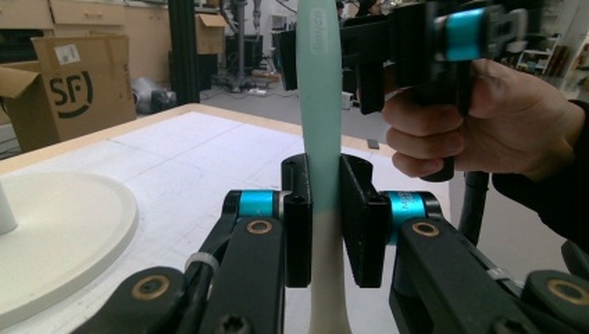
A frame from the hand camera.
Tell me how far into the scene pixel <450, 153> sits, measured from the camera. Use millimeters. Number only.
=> 181
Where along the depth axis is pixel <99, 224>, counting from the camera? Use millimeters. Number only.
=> 277
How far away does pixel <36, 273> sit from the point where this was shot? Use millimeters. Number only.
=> 224
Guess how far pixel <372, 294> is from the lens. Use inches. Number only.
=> 9.6
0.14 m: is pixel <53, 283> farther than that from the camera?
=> Yes.
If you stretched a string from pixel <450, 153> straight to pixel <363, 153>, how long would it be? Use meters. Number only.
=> 0.331
